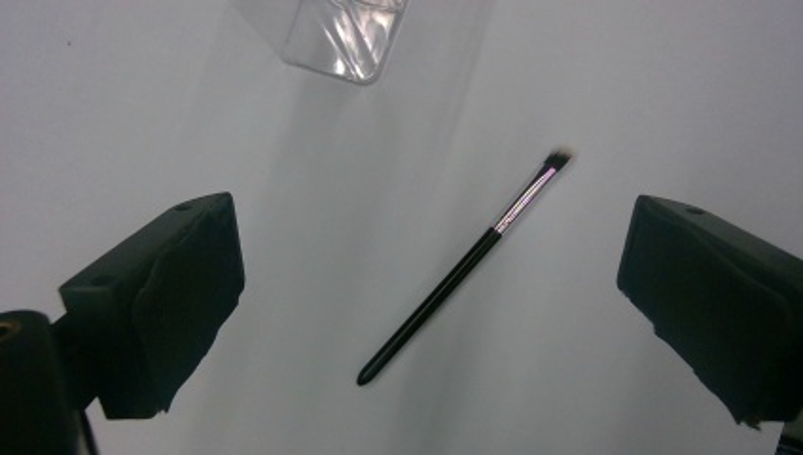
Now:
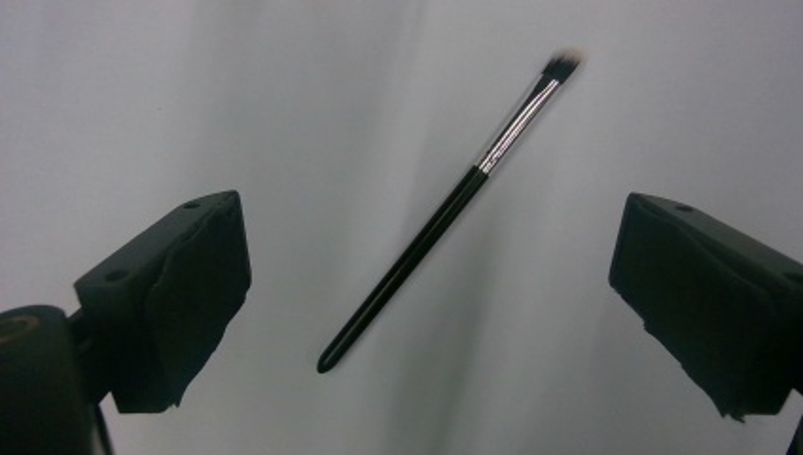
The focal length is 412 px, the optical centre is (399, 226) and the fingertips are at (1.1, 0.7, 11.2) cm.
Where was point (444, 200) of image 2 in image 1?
[467, 250]
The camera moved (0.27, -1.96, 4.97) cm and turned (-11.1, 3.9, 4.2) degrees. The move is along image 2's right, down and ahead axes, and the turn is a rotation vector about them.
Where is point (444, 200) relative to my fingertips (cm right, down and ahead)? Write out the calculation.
Match in image 1: (467, 250)
Lens distortion: small
Without the rotation = (467, 250) rotated by (11.1, -3.9, -4.2) degrees = (438, 166)
Shift in y = 166 - 200 = -34 px
Pixels from centre = 166 - 226 = -60 px
Depth = (focal length * move down - pixels from centre * move ahead) / shift = (412 * (-1.96) - (-60) * 4.97) / (-34) = (-807.52 - (-298.2)) / (-34) = -509.32 / (-34) = 15.0 cm
Right of the camera = (x - centre x) * depth / focal length = (444 - 399) * 15.0 / 412 = 1.6 cm
Down from the camera = (y - centre y) * depth / focal length = (200 - 226) * 15.0 / 412 = -0.9 cm
Offset = (right, down, depth) - fingertips = (1.6, -0.9, 15.0) - (1.1, 0.7, 11.2) = (0.5, -1.6, 3.8) cm
Between the fingers? no
